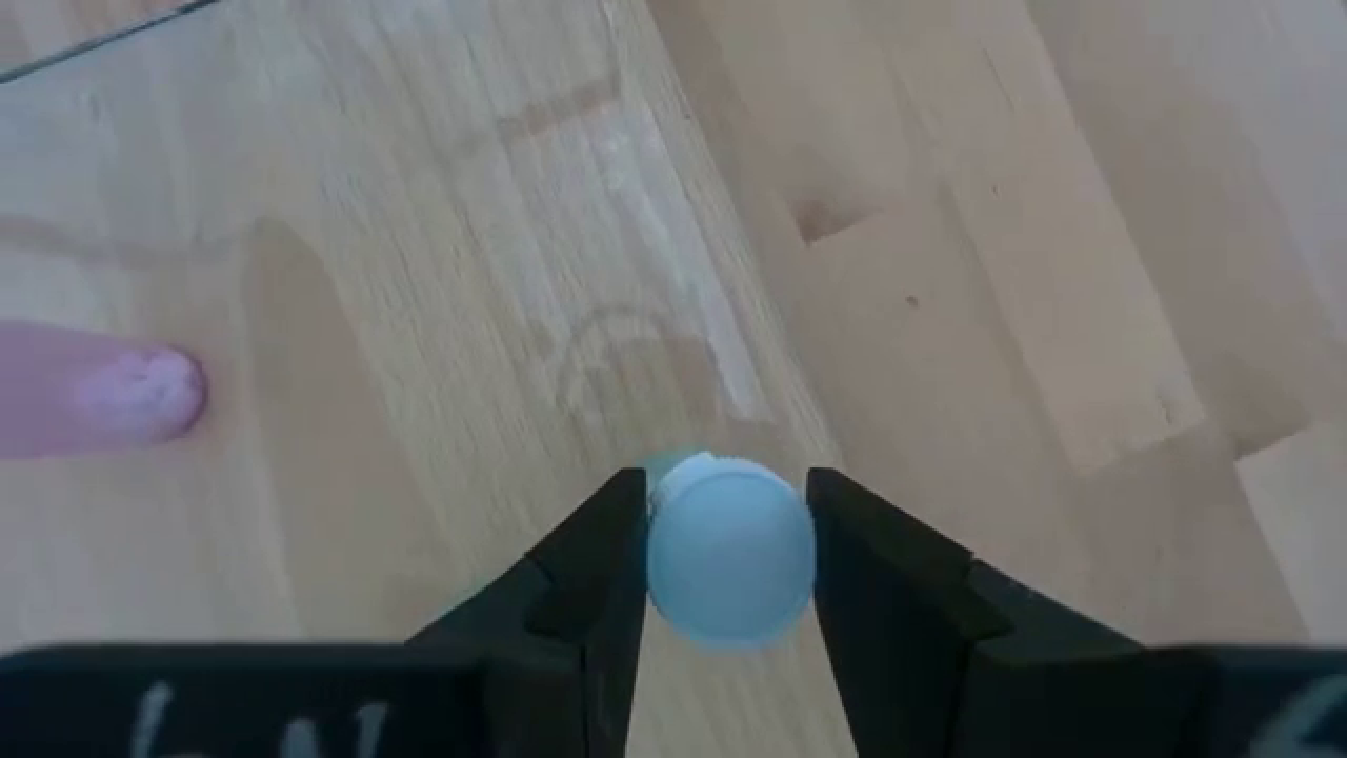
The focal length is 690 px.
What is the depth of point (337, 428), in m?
0.160
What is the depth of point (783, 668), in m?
0.162
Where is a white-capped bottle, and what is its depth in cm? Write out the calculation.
Position in the image: (729, 552)
Endpoints: (731, 457), (731, 647)
Apparent size = 647 - 457 = 190 px
True size ≈ 2.6 cm
Depth = focal length × true size / apparent size = 690 × 2.6 / 190 = 9.4 cm
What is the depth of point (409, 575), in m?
0.160
